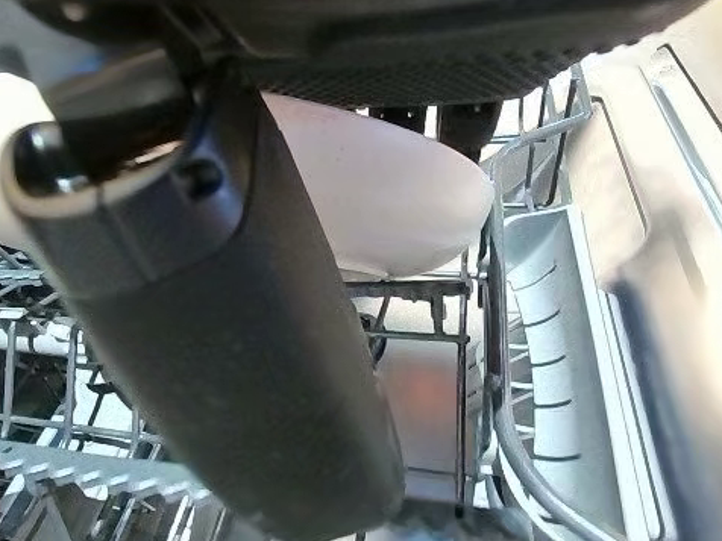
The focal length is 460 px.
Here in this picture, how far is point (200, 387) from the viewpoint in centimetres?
6.1

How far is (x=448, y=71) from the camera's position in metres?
0.064

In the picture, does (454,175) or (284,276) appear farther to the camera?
(454,175)

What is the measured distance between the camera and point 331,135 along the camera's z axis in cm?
11.2

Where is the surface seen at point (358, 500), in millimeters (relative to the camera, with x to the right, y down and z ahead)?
(0, 43, 84)

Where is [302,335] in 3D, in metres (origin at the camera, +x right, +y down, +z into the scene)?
(-0.008, 0.009, 0.064)

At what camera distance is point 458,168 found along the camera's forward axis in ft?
0.395

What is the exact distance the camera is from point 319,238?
0.219 ft

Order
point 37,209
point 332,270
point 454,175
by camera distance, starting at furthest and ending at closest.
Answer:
point 454,175 → point 332,270 → point 37,209

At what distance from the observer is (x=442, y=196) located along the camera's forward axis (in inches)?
4.80

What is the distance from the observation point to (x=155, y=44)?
0.046 metres

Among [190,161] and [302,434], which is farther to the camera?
[302,434]

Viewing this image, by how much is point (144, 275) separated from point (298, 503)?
5.0 centimetres

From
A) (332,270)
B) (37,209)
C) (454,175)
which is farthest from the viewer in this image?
(454,175)

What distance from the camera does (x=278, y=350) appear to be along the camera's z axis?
62 millimetres

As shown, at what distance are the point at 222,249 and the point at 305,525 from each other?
0.056 m

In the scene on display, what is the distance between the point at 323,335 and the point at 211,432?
22 millimetres

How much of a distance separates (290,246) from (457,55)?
1.24 inches

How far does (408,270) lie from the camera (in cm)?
14.4

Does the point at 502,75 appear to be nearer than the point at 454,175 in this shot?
Yes

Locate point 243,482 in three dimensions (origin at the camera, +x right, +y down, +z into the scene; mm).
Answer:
(-19, 34, 72)

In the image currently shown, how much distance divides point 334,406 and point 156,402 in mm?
25
